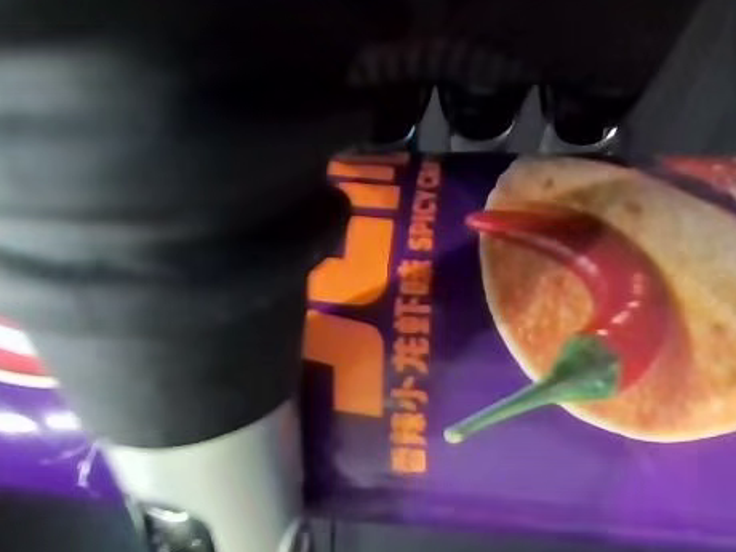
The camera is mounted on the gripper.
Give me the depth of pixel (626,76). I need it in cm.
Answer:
8.3
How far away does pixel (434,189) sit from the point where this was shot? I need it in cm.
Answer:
8.7
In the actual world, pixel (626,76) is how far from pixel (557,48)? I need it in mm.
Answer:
16
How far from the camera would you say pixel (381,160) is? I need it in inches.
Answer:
3.7
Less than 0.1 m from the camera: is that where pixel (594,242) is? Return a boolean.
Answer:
true
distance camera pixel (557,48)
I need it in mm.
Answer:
75
